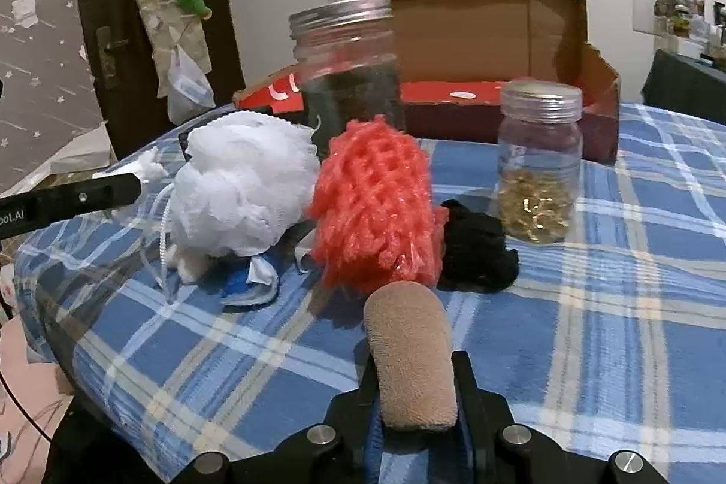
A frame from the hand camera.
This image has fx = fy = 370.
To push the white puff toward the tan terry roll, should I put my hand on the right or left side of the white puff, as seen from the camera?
Left.

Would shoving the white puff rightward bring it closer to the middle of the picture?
Yes.

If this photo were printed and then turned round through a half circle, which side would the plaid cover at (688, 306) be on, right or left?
Left.

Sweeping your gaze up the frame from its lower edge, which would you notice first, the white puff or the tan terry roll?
The tan terry roll.

